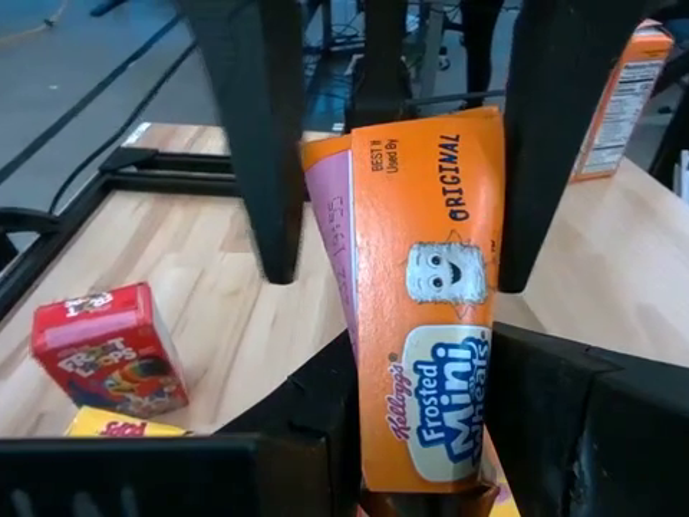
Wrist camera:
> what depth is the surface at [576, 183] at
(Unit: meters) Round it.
0.40
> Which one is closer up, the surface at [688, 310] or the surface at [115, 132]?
surface at [688, 310]
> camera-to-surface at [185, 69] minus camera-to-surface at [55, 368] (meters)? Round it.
2.70
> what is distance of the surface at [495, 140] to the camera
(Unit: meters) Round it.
0.09
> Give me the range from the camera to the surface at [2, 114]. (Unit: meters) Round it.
2.57
